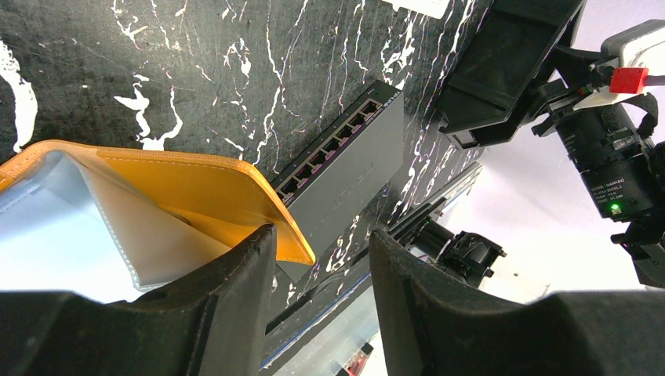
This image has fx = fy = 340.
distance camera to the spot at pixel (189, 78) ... 6.1 inches
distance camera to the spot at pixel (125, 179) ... 5.0 inches
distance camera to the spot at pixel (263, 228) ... 5.4 inches
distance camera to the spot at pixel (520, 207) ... 31.3 inches
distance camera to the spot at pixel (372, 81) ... 10.6 inches
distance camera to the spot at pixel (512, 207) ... 31.8 inches
